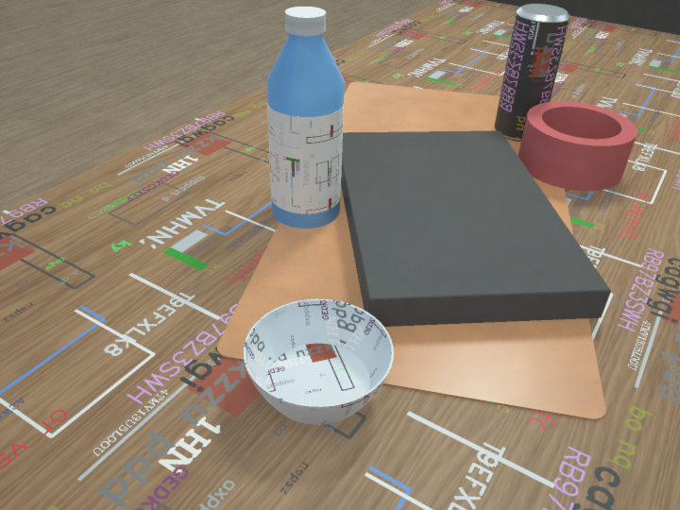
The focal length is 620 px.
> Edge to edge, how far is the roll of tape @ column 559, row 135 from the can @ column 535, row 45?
~0.4 centimetres.
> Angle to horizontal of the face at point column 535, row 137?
~90 degrees.
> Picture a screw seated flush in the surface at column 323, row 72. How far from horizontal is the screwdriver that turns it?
~28 degrees.
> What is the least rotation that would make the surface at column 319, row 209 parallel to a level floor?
~89 degrees.
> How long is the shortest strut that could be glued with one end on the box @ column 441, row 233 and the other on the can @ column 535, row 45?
~3.7 centimetres.
